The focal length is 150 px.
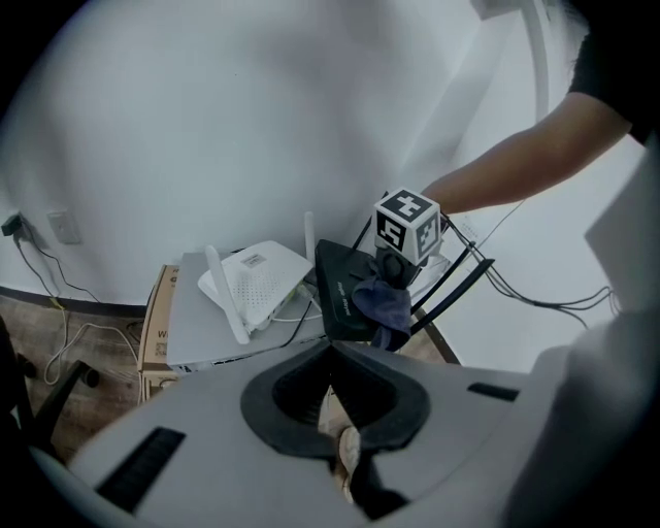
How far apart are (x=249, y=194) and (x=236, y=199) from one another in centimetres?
2.8

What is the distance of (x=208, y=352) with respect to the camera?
0.15 metres

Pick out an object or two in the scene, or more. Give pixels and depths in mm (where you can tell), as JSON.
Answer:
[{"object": "router", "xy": [340, 294], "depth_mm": 256}, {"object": "grey box", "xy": [197, 331], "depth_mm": 160}, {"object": "cloth", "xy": [381, 304]}]

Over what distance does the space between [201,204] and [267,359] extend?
335 millimetres

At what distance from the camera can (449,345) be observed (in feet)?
2.68

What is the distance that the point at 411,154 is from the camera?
13.45 inches

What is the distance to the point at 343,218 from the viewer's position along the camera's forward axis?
0.42 meters

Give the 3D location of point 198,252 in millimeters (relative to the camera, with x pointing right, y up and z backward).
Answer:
(-317, 28, -308)

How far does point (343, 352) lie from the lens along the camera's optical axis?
89 mm

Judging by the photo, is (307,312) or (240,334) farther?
(307,312)

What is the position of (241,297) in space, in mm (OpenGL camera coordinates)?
(-117, -44, -186)

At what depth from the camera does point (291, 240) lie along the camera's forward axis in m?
0.41

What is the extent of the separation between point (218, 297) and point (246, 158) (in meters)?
0.24

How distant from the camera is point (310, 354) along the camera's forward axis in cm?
8.4

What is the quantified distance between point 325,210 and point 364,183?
123mm

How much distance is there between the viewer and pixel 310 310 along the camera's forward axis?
256mm

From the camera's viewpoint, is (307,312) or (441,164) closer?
(307,312)

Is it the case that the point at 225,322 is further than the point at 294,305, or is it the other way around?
the point at 294,305
